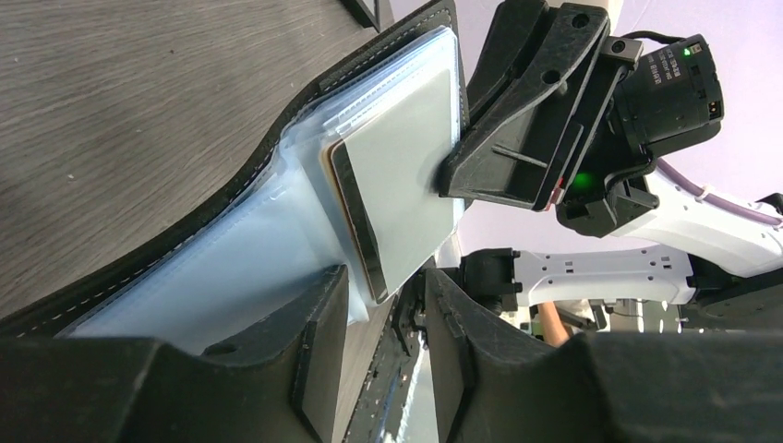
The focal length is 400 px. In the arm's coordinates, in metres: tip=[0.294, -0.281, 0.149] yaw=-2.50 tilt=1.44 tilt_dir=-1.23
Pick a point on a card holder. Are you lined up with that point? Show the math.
Card holder: pixel (64, 306)
Spot straight below the gripper: (373, 272)
Offset right in the picture ≈ -0.084 m
Offset up in the picture ≈ -0.024 m
Picture right, in the arm's axes = (cos(yaw), sin(yaw)) = (cos(-2.50), sin(-2.50)) = (-0.801, -0.598)
Picture up, in the arm's axes = (-sin(yaw), cos(yaw)) = (0.598, -0.801)
Move = offset right × picture right + offset up × picture up = -0.084 × (-0.801, -0.598) + (-0.024) × (0.598, -0.801) = (0.053, 0.069) m
Target = tip + move = (0.294, -0.281) + (0.053, 0.069) = (0.347, -0.212) m
Length of the move = √(0.053² + 0.069²) = 0.087 m
Lined up (within 0.02 m)? 0.087 ≥ 0.02, so no
